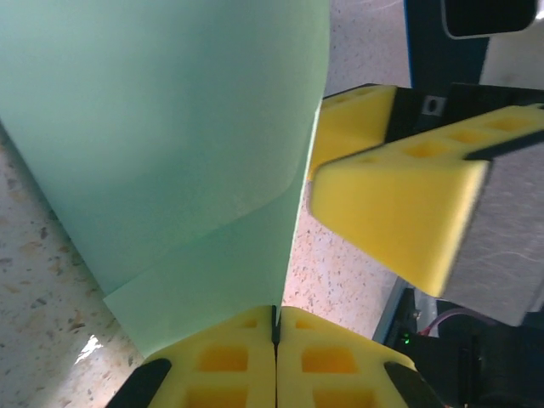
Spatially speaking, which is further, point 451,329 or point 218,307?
point 451,329

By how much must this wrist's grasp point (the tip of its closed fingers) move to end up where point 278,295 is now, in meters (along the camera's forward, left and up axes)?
(0.003, -0.001, 0.008)

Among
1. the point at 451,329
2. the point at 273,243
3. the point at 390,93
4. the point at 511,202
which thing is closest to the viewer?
the point at 511,202

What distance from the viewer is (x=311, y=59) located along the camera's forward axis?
0.09 meters

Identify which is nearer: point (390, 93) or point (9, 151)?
point (9, 151)

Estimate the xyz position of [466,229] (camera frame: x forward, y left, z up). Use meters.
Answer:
(0.075, -0.045, -0.006)

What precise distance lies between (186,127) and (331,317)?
18.8cm

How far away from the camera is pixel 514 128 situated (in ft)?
0.28

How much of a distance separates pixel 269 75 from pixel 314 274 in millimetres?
147

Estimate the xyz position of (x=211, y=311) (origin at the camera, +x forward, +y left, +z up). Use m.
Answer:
(0.099, 0.018, -0.032)

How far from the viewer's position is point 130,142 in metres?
0.08

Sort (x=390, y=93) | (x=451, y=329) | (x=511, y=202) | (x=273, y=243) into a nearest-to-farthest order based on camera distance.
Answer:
(x=511, y=202) < (x=273, y=243) < (x=390, y=93) < (x=451, y=329)

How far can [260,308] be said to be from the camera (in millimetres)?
88

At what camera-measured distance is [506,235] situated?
0.08m

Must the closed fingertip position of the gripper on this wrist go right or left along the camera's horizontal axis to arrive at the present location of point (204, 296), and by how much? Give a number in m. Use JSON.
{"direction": "left", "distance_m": 0.021}

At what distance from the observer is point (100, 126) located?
0.08 m

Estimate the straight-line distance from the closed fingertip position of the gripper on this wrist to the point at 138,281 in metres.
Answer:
0.04

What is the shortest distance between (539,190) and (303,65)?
66 mm

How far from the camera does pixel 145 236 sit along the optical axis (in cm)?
9.0

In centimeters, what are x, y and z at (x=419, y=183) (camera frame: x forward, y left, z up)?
(7.6, -3.4, 0.5)

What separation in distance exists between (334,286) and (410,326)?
230mm

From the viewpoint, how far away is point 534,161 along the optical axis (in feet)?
0.24

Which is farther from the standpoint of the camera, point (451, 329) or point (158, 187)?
point (451, 329)

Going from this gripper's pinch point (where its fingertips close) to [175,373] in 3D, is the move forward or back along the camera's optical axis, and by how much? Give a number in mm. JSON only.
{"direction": "back", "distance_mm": 35}

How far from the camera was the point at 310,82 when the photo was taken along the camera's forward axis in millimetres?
94

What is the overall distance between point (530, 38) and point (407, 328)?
32.5 centimetres

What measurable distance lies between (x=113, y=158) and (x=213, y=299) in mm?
48
